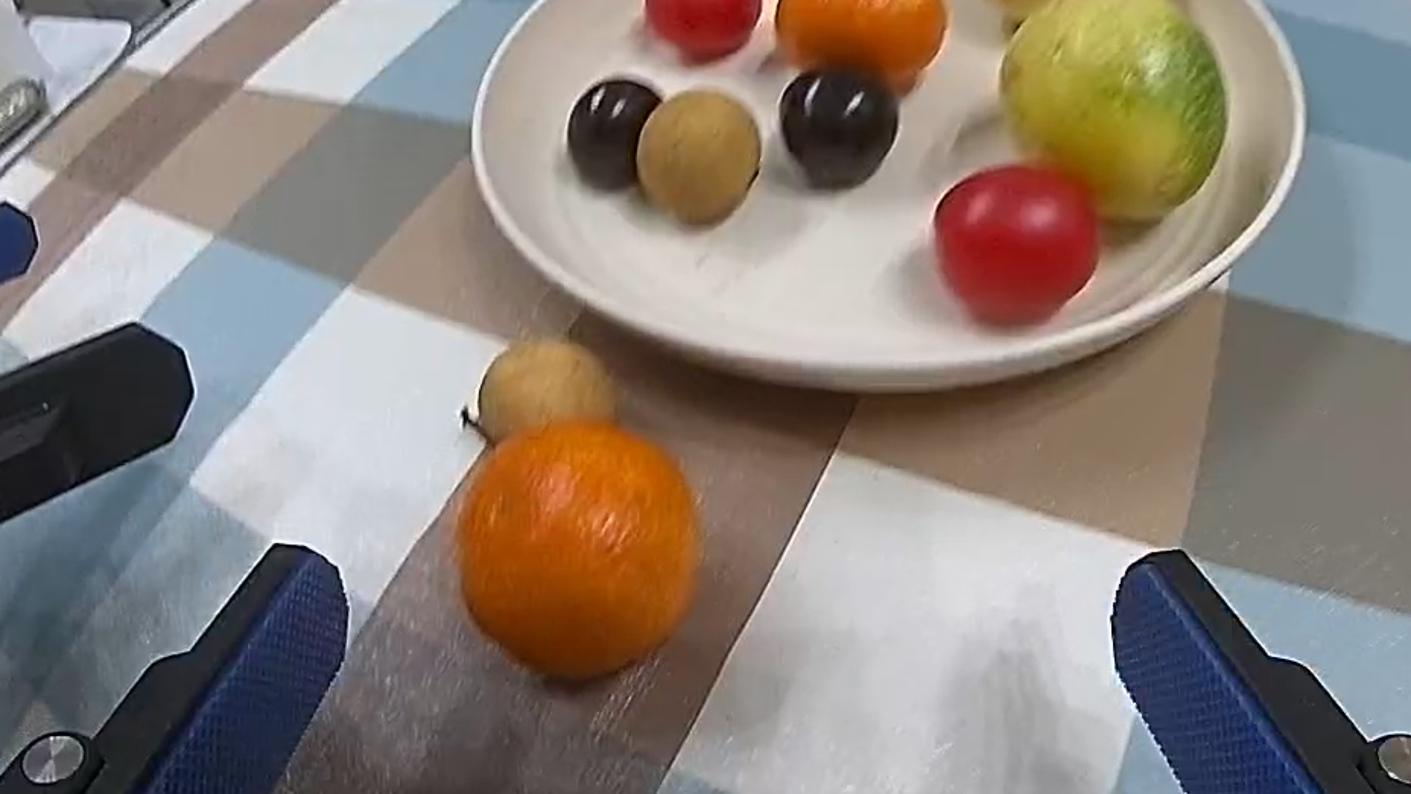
Relative position in the image: is the yellow-green fruit near (x=1112, y=85) right or left of the orange near (x=580, y=539)?
=> right
To reach the plate near (x=808, y=285), which is stationary, would the orange near (x=580, y=539) move closer to the camera or farther from the camera?
=> farther
Is the orange near (x=580, y=539) too wide to go between the gripper's fingers at their full opening of 9 centimetres? True or false?
=> false
